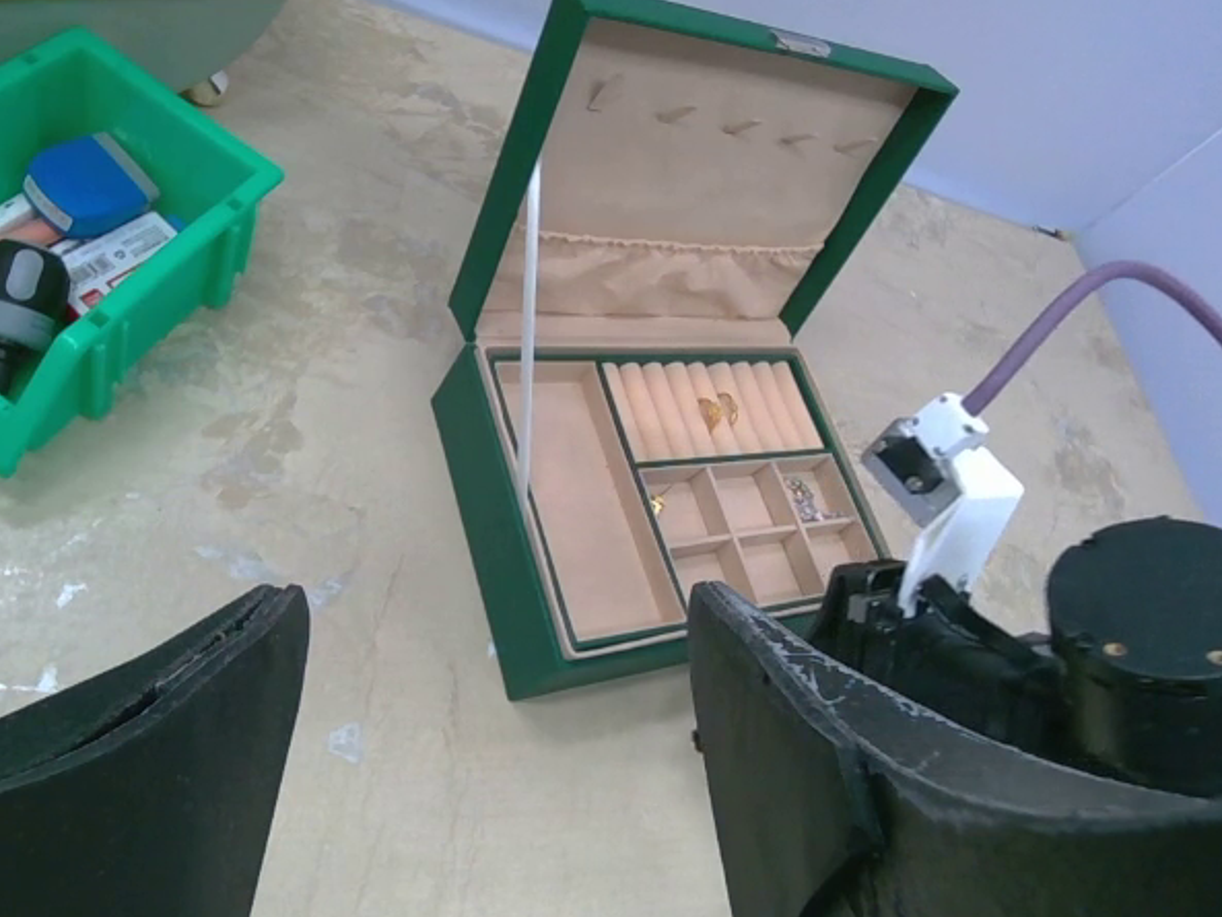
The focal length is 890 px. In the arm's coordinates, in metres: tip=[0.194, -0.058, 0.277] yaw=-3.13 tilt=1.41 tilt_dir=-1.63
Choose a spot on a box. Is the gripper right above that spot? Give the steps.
Box: pixel (561, 660)
Spot straight below the gripper: (254, 839)
Error right in the image ~ 0.113 m
Error up in the image ~ 0.074 m
Image right, in the arm's axes = (cos(yaw), sin(yaw)) = (cos(-3.13), sin(-3.13)) = (-1.000, -0.012)
Image up, in the arm's axes = (-sin(yaw), cos(yaw)) = (0.012, -1.000)
Move = error right * image right + error up * image up = 0.113 * (-1.000, -0.012) + 0.074 * (0.012, -1.000) = (-0.112, -0.075) m
New position = tip + move = (0.194, -0.058) + (-0.112, -0.075) = (0.082, -0.133) m
Distance to move = sqrt((-0.112)**2 + (-0.075)**2) = 0.135 m
Lined up (within 0.02 m)? 0.135 >= 0.02, so no
